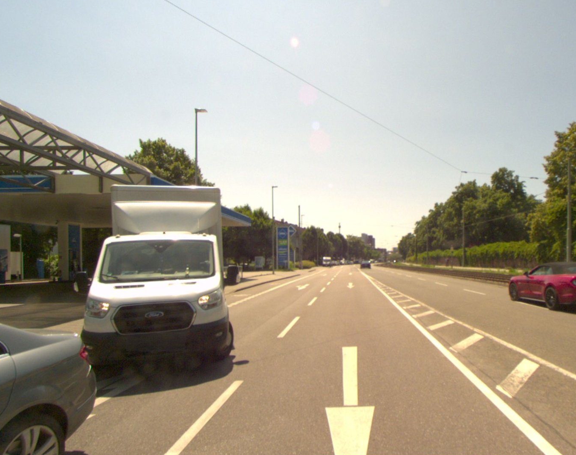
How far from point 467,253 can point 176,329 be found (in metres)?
64.7

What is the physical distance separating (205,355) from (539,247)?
43048mm

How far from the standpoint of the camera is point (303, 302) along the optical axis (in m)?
15.9

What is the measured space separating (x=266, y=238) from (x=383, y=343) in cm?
6010

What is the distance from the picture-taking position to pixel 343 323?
10027 mm

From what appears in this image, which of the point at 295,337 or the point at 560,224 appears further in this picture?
the point at 560,224

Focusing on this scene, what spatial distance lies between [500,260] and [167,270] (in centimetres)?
5128

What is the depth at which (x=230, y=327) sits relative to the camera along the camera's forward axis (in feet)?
34.9

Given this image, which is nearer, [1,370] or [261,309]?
[1,370]

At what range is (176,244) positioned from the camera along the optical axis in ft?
23.6

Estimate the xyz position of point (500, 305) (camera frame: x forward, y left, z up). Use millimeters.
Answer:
(11972, -7216, -2631)

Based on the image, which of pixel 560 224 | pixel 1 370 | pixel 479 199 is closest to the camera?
pixel 1 370

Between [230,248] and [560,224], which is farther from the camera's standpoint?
[230,248]

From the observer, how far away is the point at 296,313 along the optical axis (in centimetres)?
1267

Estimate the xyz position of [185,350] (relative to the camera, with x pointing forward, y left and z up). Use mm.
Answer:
(5409, 1329, -1676)

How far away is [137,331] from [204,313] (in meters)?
0.97

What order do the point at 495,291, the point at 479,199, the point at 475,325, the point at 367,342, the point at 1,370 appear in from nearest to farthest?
the point at 1,370, the point at 367,342, the point at 475,325, the point at 495,291, the point at 479,199

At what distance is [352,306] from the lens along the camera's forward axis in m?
13.4

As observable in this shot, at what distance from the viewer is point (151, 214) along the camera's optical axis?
26.9ft

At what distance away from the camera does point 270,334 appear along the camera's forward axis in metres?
9.20

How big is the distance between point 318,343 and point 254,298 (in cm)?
1140

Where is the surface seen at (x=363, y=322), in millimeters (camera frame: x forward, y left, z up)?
(10100, -2094, -2566)

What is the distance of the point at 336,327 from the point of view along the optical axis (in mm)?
9473
